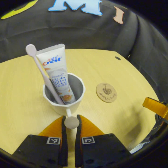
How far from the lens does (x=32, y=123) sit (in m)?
0.151

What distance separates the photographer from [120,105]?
0.274 meters

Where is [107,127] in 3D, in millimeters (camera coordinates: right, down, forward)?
(88, 160, 204)

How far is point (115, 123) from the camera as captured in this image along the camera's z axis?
21.8cm

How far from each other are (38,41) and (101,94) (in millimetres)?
538

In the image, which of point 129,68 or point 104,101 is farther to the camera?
point 129,68

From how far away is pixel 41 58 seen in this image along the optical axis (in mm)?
87

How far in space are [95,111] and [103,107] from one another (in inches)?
1.50

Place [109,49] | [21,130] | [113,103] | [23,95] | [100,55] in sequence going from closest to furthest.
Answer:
1. [21,130]
2. [23,95]
3. [113,103]
4. [100,55]
5. [109,49]

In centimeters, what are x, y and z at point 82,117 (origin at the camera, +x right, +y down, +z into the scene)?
(0.0, 7.2, 13.1)

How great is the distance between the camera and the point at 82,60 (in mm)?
418

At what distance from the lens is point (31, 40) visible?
33.6 centimetres

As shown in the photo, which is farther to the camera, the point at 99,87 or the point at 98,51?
the point at 98,51

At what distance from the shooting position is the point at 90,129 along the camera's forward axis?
0.091 metres

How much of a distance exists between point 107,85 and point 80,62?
0.203m

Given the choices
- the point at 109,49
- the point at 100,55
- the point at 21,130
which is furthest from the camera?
the point at 109,49

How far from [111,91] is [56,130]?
0.899 ft

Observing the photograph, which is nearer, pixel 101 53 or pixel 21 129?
pixel 21 129

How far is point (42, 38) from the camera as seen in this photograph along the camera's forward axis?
36.4 cm

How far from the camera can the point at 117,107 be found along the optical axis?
262 mm

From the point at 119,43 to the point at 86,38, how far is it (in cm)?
40.6

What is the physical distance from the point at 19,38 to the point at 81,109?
61.1 centimetres

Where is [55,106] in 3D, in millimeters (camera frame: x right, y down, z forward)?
(-49, 47, 122)
